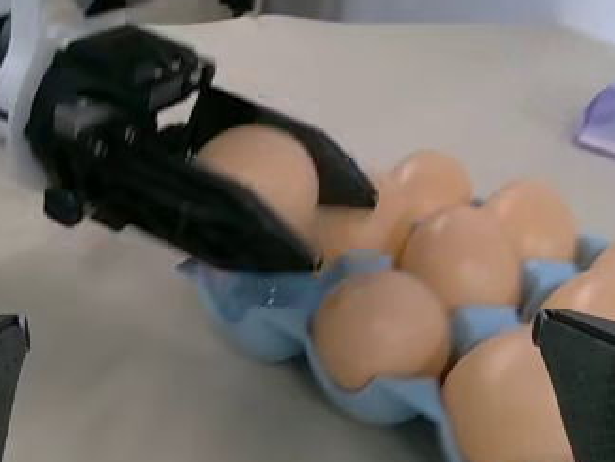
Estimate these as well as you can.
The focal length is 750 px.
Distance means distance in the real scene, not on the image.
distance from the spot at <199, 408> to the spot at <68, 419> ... 4 cm
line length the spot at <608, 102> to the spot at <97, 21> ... 43 cm
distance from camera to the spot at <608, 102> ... 56 cm
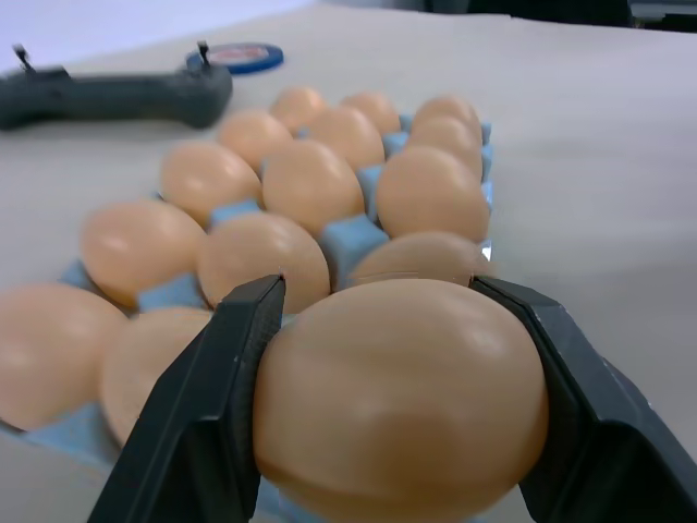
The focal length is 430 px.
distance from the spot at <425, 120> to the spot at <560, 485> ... 20 cm
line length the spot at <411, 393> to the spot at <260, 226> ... 11 cm
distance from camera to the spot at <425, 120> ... 23 cm
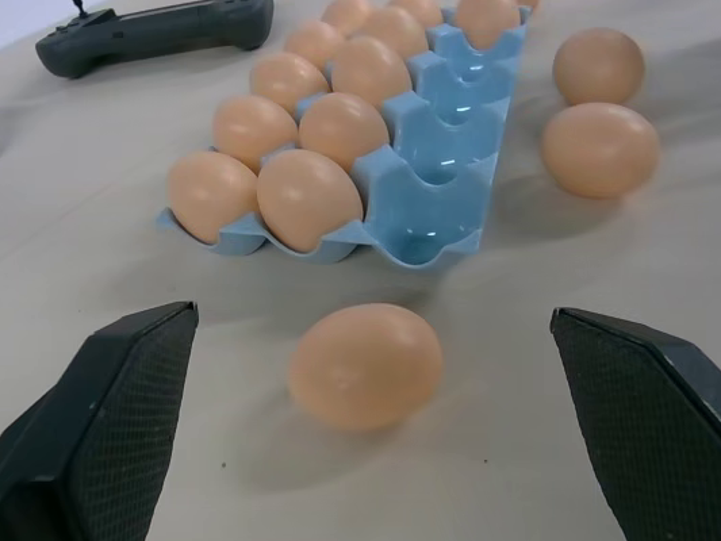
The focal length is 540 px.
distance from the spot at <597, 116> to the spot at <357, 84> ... 11 cm
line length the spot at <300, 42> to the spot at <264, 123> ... 7 cm
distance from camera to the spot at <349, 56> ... 27 cm
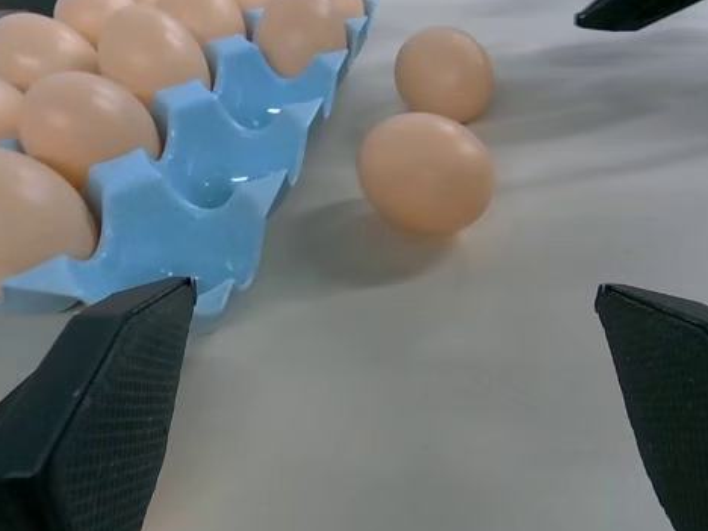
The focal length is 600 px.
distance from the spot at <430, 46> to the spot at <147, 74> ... 11 cm
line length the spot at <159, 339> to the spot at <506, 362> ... 11 cm
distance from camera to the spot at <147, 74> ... 22 cm
